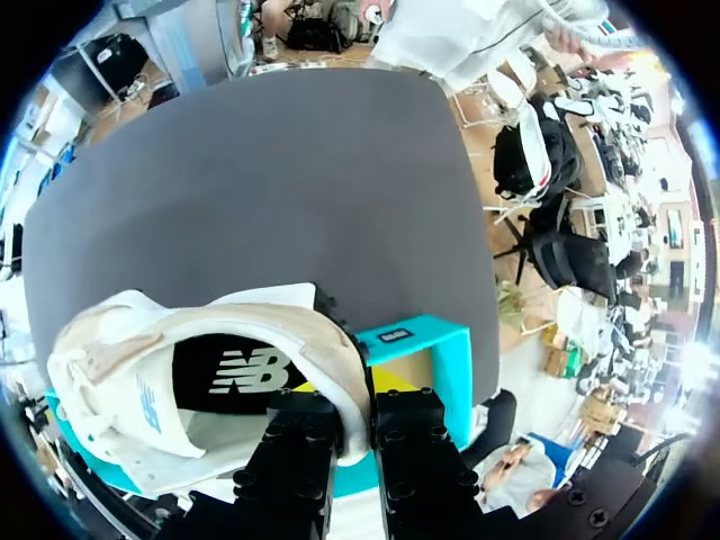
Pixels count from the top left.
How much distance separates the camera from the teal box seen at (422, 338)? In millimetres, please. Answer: 368 millimetres
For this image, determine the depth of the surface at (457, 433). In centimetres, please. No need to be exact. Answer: 42 centimetres
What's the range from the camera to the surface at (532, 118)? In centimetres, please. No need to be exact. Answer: 64 centimetres
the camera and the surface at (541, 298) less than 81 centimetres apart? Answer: No
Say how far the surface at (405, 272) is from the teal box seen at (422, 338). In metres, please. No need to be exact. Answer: 0.16 metres
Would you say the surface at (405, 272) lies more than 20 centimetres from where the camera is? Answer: Yes
